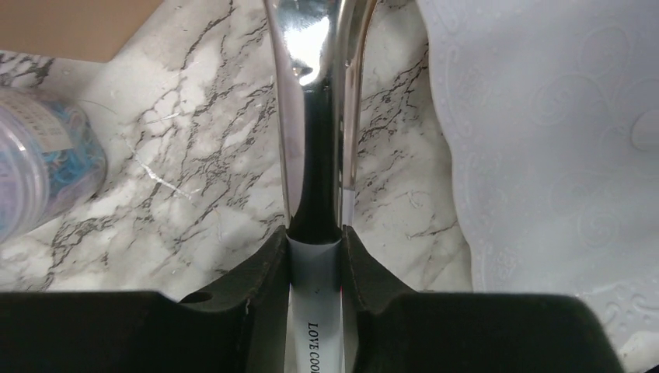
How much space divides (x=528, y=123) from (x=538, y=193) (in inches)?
1.59

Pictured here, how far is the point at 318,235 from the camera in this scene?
11.7 centimetres

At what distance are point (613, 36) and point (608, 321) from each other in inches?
6.64

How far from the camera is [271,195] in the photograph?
18.0 cm

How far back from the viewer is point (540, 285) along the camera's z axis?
202 millimetres

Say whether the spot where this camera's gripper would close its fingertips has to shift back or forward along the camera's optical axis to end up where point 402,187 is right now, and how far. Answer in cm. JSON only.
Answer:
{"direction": "forward", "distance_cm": 3.6}

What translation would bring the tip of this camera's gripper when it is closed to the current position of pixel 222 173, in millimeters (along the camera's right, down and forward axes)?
(-50, -27, 26)

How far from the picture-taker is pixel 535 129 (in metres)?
0.175

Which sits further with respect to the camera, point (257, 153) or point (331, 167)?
point (257, 153)

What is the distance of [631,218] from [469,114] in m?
0.128

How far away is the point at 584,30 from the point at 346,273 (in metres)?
0.171

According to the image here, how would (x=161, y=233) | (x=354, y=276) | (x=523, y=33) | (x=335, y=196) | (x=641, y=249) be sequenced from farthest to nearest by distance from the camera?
(x=641, y=249), (x=161, y=233), (x=523, y=33), (x=335, y=196), (x=354, y=276)

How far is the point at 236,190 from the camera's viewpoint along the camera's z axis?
0.178m

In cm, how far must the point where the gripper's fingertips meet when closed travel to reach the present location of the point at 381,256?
6.2

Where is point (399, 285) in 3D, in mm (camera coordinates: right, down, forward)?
(17, 24, 84)

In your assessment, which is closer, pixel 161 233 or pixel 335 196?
pixel 335 196

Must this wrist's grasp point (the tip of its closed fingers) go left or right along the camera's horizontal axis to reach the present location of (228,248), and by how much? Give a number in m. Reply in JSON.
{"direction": "left", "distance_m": 0.051}

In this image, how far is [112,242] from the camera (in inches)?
7.08

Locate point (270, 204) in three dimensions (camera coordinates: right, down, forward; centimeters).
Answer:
(-3.3, 0.8, 18.2)

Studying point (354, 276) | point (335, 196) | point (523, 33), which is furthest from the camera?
point (523, 33)

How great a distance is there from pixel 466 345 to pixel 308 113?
0.261ft

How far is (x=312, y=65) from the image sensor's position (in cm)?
9.3

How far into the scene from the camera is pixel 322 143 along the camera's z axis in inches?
4.06

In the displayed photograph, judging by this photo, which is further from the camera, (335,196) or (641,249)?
(641,249)

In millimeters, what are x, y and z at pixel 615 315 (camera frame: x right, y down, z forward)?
(179, 79, 210)

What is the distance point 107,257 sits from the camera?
182 millimetres

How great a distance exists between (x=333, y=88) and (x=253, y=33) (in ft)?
0.274
